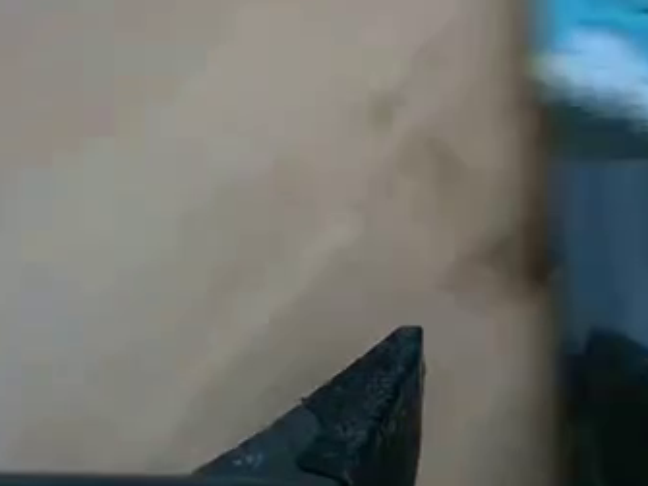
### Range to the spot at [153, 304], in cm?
About 12.1 centimetres from the camera.

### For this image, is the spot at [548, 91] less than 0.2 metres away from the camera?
Yes

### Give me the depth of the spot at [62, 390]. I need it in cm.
11.7 centimetres from the camera.

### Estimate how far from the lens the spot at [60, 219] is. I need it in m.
The spot at [60, 219] sits about 0.126 metres away.

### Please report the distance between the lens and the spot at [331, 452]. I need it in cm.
6.4 centimetres.

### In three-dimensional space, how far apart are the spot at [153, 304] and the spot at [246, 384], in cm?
About 2.3 centimetres apart.

